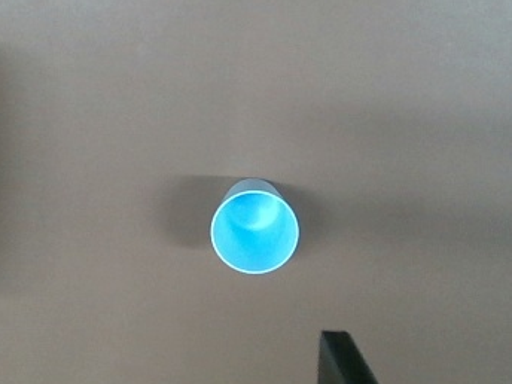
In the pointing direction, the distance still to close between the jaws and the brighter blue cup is 41 centimeters.
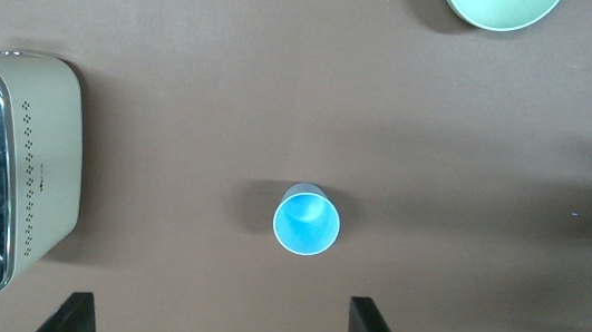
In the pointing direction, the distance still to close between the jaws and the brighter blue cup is 40 centimeters.
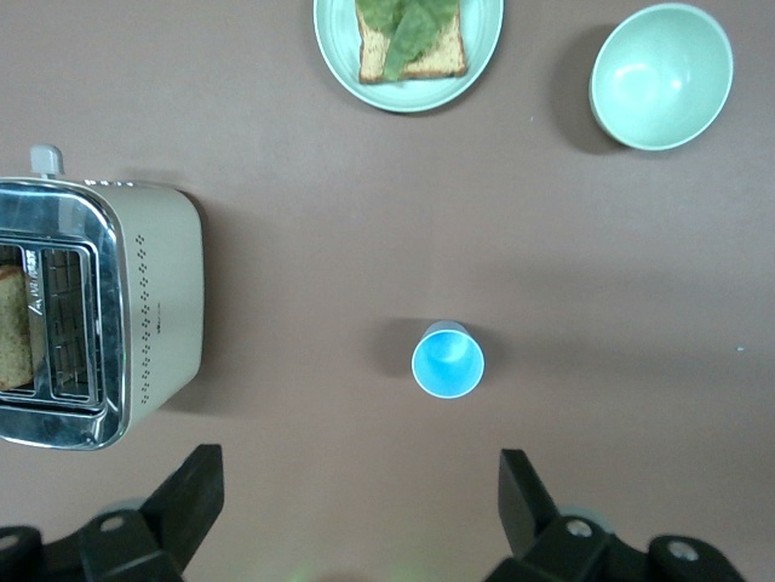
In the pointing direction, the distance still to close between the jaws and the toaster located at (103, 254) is 24 centimeters.
